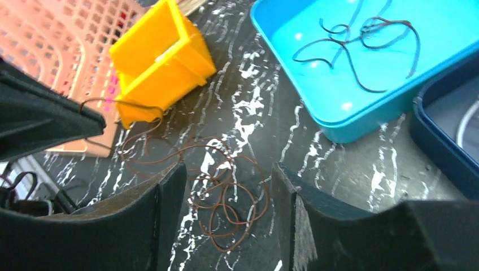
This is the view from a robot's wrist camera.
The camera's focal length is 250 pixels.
- In order to align with the dark blue tray @ [446, 97], should the arm translate left or right? Use a full sentence.
- The dark blue tray @ [446, 97] lies to the gripper's right.
- Would you say the shallow teal plastic tray @ [361, 115] is left or right of the gripper? Use a full sentence.
- From the hand's current position, the shallow teal plastic tray @ [361, 115] is to the right.
